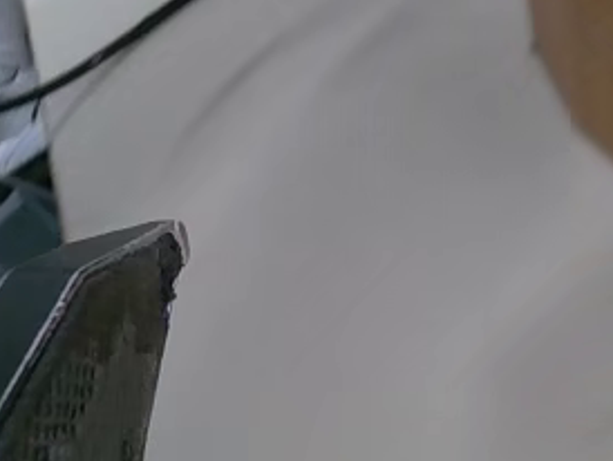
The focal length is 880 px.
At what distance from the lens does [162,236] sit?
0.104 metres

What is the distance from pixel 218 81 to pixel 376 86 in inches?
2.81

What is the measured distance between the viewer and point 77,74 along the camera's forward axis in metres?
0.374

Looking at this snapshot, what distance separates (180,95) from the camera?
335 millimetres

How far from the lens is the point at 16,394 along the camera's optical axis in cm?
6.6

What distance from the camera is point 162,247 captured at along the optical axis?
0.102 meters

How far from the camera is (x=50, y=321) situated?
0.073m

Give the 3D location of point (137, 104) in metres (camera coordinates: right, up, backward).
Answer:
(-0.064, 0.048, -0.346)

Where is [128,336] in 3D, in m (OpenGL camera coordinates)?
(-0.017, -0.010, -0.089)

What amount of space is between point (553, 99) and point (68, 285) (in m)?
0.191

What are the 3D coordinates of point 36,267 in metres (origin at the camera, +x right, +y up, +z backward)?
(-0.024, -0.003, -0.084)

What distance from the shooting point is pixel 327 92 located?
0.293 metres

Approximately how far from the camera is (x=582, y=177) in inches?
8.81

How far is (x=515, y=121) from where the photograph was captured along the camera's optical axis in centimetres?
24.5
